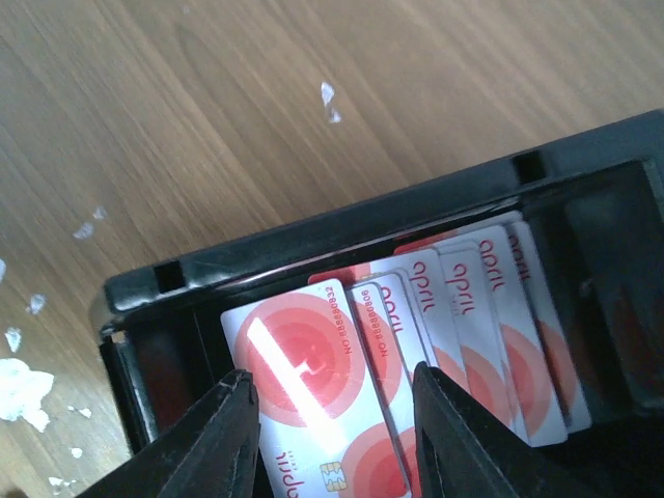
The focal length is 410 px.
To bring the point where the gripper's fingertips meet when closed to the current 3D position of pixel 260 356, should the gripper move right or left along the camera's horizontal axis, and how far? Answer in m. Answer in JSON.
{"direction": "left", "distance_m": 0.030}

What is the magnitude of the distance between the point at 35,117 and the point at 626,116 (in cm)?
26.1

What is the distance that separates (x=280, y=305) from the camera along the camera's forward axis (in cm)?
16.3

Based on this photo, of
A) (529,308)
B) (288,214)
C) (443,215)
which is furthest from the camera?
(288,214)

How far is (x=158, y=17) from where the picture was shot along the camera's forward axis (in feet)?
0.600

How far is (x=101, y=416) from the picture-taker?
0.585 ft

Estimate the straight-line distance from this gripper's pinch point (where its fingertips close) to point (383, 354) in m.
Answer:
0.067

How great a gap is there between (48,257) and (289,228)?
0.148 meters

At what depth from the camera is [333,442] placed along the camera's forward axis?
15.9cm

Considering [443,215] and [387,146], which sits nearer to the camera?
[443,215]

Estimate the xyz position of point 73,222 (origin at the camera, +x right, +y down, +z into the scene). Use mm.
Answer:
(-118, -13, 182)

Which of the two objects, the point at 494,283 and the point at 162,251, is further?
the point at 162,251

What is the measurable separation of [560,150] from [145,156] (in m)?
0.164

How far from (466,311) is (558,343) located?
0.037m

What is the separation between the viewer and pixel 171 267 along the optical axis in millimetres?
98

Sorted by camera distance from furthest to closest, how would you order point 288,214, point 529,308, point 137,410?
point 288,214, point 529,308, point 137,410

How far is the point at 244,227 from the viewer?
6.98 inches

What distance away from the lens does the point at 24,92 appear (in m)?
0.186

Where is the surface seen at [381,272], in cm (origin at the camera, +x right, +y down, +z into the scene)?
(1.9, 0.9, 16.2)

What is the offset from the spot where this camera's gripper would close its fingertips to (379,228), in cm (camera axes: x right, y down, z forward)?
(1.0, -3.8, -0.1)

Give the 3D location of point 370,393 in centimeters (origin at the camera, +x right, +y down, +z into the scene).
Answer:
(1.4, 5.5, 15.7)

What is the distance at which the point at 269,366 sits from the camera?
163mm

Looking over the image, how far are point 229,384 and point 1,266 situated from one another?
0.168 meters

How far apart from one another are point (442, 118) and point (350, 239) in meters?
0.104

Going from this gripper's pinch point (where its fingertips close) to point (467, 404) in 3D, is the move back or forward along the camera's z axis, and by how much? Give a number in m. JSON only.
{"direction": "back", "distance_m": 0.025}

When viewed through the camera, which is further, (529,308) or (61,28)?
(61,28)

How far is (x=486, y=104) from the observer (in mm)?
173
